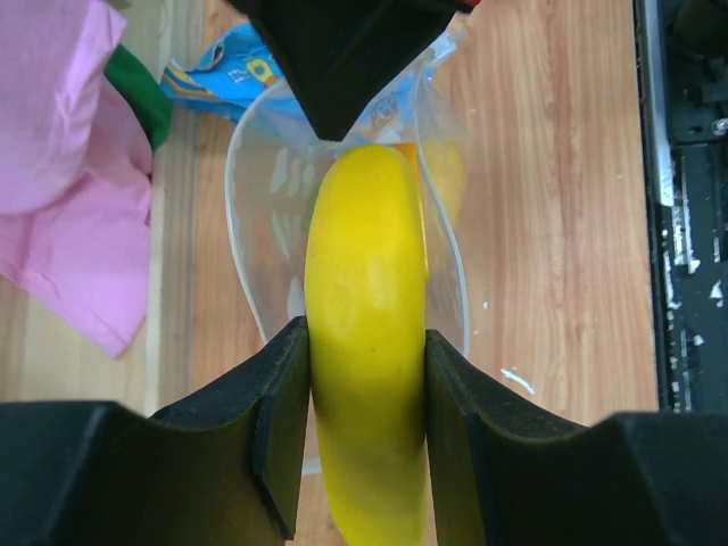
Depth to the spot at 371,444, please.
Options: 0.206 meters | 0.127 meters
0.127 meters
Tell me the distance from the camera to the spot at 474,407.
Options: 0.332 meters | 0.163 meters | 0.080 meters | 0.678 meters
0.080 meters
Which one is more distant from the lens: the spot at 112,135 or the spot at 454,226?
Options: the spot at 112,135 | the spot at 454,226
the spot at 454,226
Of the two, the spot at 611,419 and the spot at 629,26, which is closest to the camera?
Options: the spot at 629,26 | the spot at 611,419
the spot at 611,419
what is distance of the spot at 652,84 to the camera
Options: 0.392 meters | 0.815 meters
0.392 meters
